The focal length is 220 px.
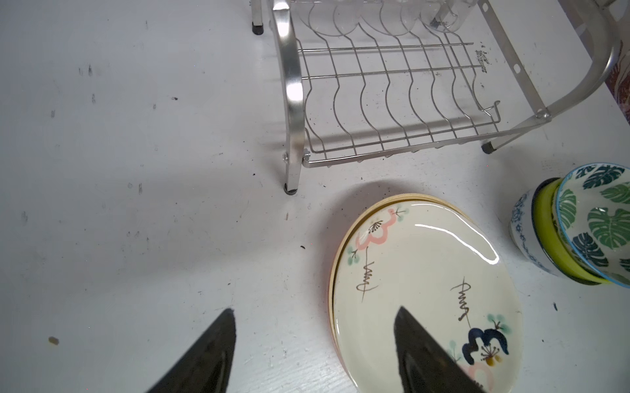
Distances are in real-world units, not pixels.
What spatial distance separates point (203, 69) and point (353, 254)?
285 millimetres

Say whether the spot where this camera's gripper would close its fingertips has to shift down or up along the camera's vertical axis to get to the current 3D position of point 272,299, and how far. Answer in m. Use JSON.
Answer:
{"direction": "down", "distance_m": 0.055}

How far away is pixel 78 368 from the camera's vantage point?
19.0 centimetres

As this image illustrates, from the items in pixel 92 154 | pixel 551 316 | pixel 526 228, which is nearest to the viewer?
pixel 92 154

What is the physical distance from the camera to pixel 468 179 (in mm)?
318

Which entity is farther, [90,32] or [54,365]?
[90,32]

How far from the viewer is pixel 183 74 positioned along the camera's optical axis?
0.924 feet

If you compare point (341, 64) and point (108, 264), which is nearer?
point (108, 264)

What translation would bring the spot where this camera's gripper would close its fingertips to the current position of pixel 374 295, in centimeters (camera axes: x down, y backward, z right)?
(4.8, -13.2, 6.2)

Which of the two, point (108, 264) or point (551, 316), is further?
point (551, 316)

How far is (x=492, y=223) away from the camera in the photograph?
1.006 ft

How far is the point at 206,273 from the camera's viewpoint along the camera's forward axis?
0.746 ft

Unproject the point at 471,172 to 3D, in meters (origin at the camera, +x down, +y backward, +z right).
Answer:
(-0.026, -0.322, 0.230)

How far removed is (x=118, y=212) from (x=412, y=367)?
282 mm

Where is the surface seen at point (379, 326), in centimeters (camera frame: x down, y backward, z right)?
(12.5, -21.9, 6.5)

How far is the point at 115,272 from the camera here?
21.4cm

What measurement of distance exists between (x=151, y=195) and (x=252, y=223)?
0.360 ft

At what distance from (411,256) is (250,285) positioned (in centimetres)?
17.6

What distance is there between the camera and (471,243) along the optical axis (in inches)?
9.72

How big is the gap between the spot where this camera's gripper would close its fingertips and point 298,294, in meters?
0.153

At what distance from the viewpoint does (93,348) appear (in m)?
0.196

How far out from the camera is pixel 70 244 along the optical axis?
21.3 cm

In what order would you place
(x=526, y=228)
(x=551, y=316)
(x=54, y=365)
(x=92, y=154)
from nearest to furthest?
(x=54, y=365)
(x=92, y=154)
(x=526, y=228)
(x=551, y=316)

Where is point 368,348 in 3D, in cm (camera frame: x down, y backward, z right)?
(13.9, -21.0, 5.2)

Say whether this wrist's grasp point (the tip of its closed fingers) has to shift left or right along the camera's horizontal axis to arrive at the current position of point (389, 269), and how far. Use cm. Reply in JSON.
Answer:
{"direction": "right", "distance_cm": 8.2}

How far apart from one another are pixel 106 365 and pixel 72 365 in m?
0.026

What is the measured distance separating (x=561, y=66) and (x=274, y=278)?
643 mm
